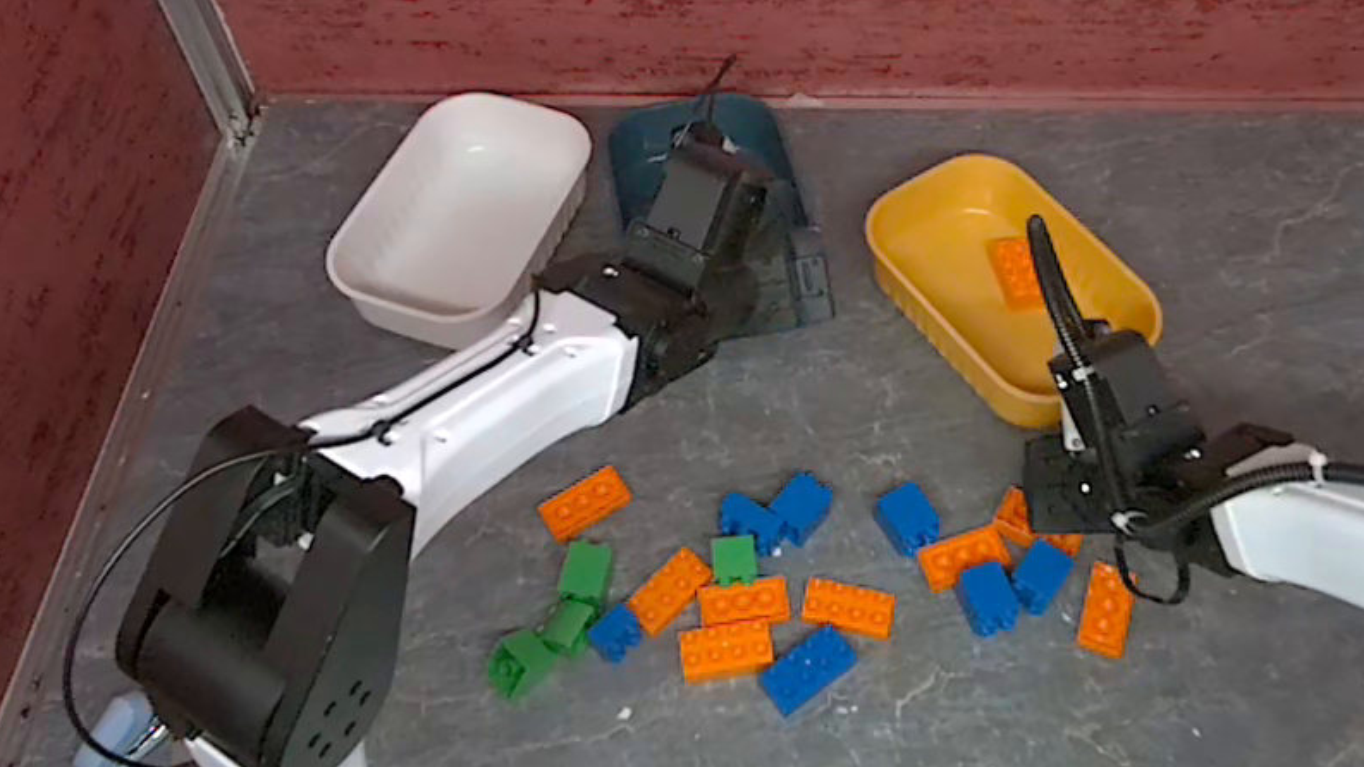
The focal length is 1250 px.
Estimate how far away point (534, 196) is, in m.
1.152
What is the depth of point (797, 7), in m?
1.174
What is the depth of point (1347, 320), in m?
1.082
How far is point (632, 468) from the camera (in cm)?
99.1
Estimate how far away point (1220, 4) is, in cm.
117.2
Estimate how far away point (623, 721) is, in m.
0.865
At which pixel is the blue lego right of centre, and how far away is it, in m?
(907, 511), 0.974 m
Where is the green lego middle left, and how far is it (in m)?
(559, 632), 0.891 m
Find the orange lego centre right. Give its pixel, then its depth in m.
(869, 614), 0.902 m
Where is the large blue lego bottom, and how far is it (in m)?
(797, 681), 0.866 m
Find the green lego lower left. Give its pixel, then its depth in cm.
(518, 659), 86.3 cm
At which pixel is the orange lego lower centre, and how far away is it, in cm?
(706, 657), 87.3 cm
